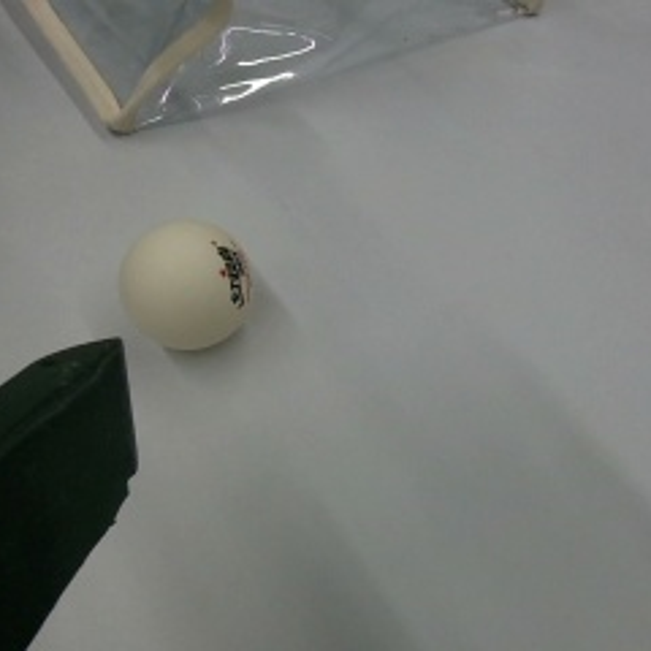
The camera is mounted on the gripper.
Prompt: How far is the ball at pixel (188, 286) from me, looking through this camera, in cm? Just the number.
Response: 16.4

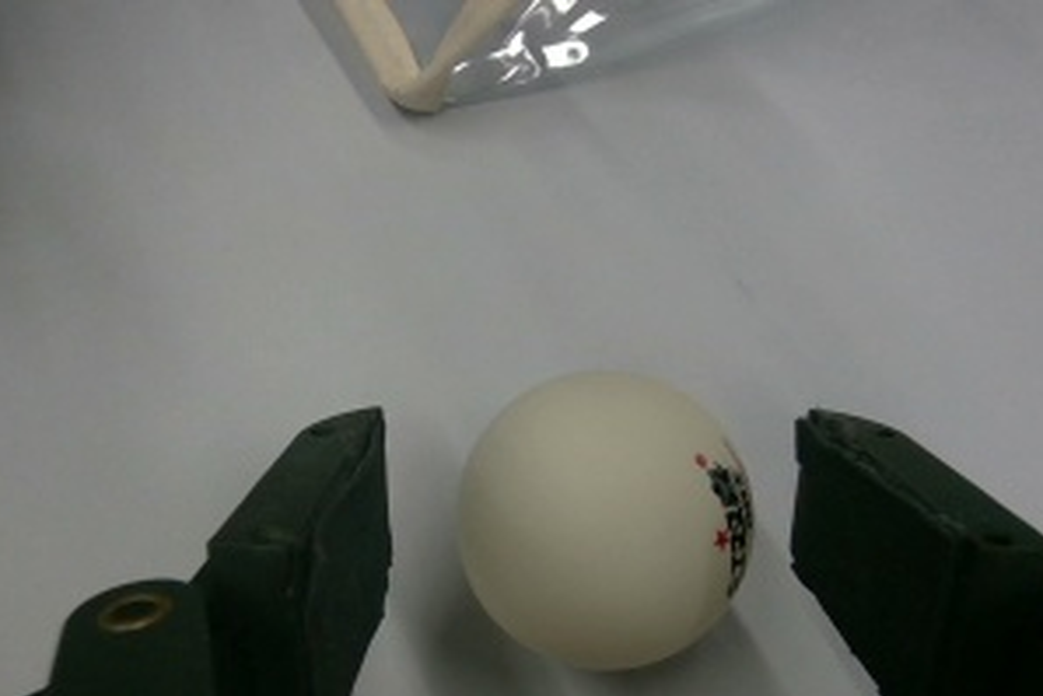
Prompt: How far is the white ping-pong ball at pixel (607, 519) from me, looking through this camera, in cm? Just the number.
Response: 8.6

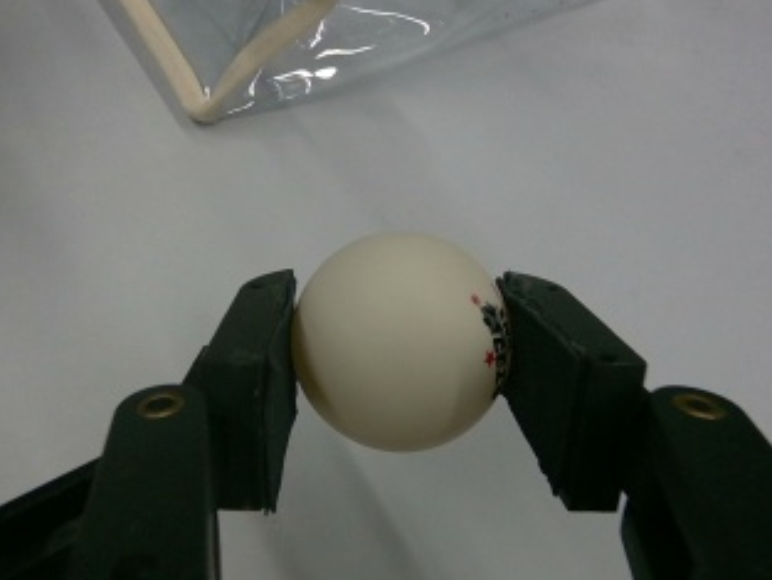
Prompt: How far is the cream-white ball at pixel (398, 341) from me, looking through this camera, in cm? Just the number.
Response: 7.0

